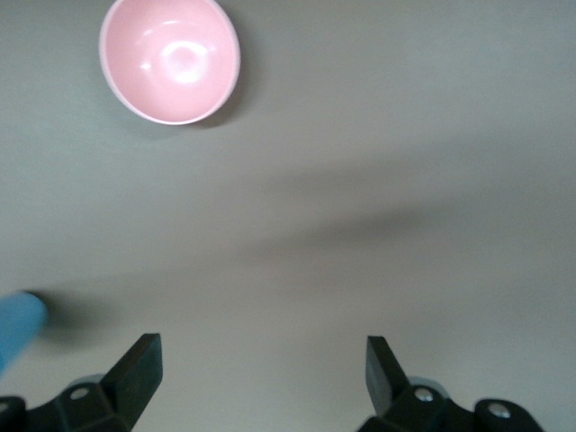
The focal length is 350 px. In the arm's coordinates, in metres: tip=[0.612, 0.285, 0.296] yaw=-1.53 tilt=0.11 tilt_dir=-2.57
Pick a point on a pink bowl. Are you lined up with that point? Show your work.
Pink bowl: pixel (169, 58)
Going straight down, the gripper lands at: (267, 216)
Offset right in the image ≈ -0.105 m
Offset up in the image ≈ 0.187 m
Image right, in the arm's axes = (cos(yaw), sin(yaw)) = (cos(-1.53), sin(-1.53)) = (0.041, -0.999)
Image up, in the arm's axes = (-sin(yaw), cos(yaw)) = (0.999, 0.041)
Move = offset right × image right + offset up × image up = -0.105 × (0.041, -0.999) + 0.187 × (0.999, 0.041) = (0.183, 0.113) m
Goal = tip + move = (0.612, 0.285) + (0.183, 0.113) = (0.795, 0.398) m
Length of the move = √(0.183² + 0.113²) = 0.215 m
Lined up (within 0.02 m)? 0.215 ≥ 0.02, so no
